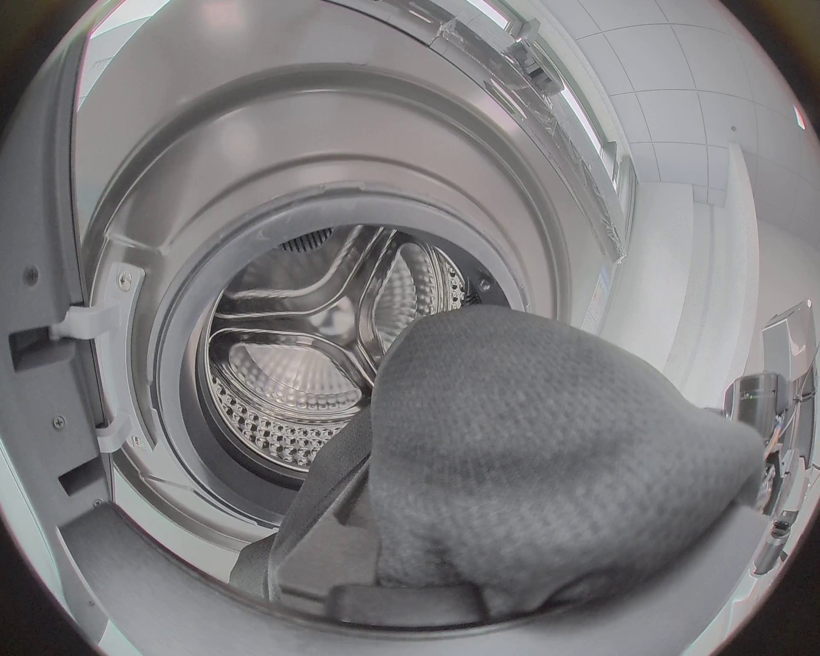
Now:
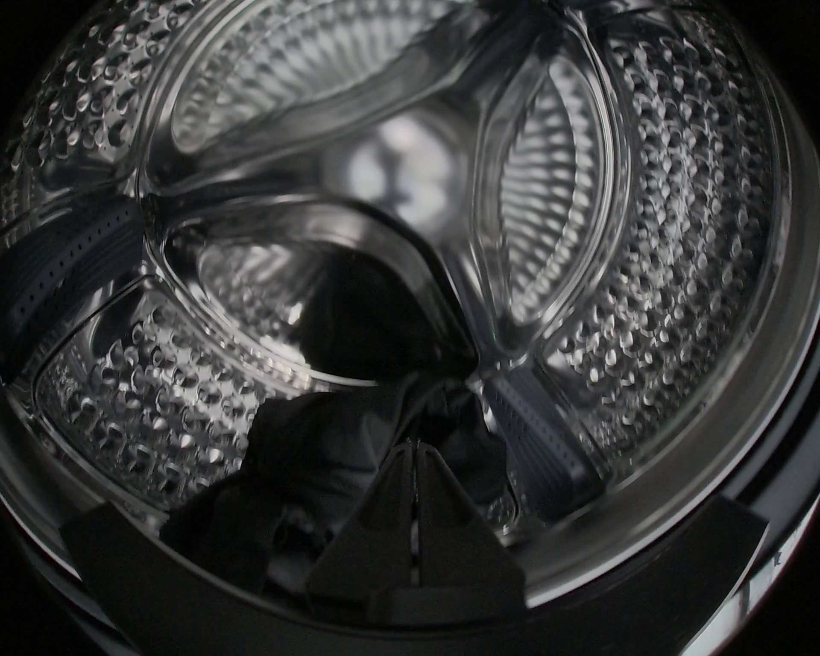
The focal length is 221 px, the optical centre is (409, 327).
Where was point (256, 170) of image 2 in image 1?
[273, 317]
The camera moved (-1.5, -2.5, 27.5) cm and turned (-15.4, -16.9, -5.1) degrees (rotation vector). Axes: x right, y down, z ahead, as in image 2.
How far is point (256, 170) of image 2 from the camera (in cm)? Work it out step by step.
Match in image 1: (273, 317)
Lens distortion: too large to triangulate
Depth by eye ≈ 11.7 cm
